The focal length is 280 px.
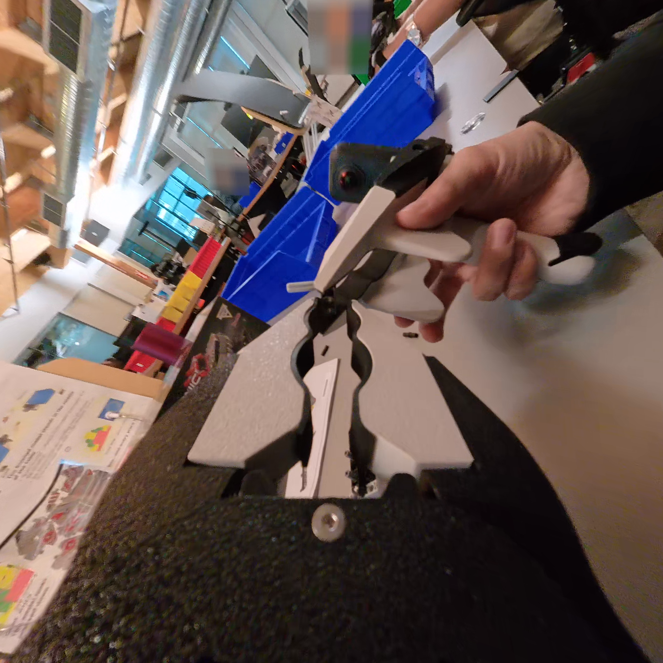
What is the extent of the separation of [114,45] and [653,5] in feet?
19.26

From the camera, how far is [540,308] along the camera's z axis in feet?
0.67

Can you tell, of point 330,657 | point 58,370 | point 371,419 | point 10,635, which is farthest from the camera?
point 58,370

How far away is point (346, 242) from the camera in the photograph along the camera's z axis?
129mm

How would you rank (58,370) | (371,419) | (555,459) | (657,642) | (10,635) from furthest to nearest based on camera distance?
(58,370), (10,635), (555,459), (657,642), (371,419)

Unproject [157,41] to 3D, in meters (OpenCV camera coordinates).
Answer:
(-2.669, -4.441, 4.261)

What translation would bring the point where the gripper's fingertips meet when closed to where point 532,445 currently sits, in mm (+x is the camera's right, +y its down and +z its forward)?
(121, 83, 14)

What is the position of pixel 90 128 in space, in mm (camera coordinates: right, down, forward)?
(-3069, -2586, 3539)

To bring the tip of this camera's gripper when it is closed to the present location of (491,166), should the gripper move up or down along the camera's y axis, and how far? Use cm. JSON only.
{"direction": "up", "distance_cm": 7.7}

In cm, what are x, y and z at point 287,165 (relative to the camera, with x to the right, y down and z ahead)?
(-52.2, -198.7, 332.3)

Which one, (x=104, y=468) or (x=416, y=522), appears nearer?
(x=416, y=522)

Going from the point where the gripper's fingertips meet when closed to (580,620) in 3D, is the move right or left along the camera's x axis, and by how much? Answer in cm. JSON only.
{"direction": "right", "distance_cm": 3.6}

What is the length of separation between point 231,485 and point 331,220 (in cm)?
57.2

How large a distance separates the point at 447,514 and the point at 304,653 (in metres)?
0.03

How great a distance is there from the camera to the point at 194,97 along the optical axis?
94.2 centimetres

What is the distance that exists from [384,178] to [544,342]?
154mm

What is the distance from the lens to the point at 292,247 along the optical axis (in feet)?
2.27

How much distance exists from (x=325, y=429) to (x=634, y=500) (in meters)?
0.23

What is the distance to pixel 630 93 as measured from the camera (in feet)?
0.52

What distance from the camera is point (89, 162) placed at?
4.04m

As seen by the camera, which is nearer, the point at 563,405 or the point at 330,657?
the point at 330,657

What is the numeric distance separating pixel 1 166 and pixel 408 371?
16.633ft

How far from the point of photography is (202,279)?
2.00 m

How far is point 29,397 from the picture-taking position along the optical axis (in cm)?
40.5

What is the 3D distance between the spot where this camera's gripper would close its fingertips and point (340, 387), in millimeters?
192

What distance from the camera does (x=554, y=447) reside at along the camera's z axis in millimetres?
160

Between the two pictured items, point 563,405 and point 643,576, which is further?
point 563,405
